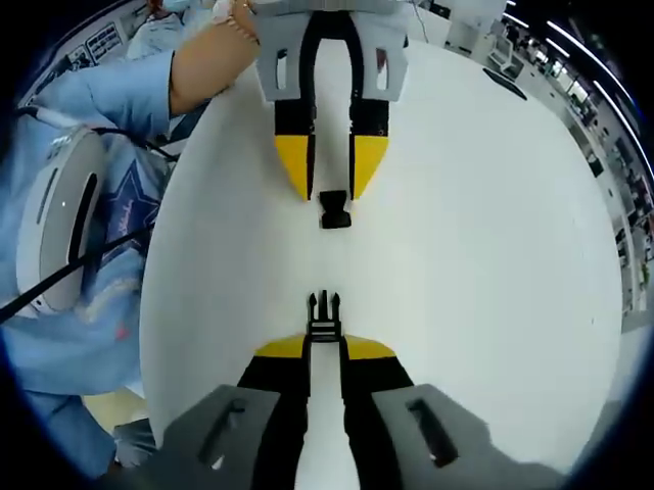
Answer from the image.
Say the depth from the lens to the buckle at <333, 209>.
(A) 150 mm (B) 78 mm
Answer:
(A)
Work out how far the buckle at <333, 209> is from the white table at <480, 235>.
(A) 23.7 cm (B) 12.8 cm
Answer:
(B)
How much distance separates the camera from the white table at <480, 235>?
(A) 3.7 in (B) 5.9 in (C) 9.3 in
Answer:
(B)
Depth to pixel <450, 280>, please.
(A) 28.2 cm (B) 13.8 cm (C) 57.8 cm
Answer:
(B)
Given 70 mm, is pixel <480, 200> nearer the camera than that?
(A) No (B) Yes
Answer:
(A)
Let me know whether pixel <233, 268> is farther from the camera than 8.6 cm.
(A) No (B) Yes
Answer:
(B)
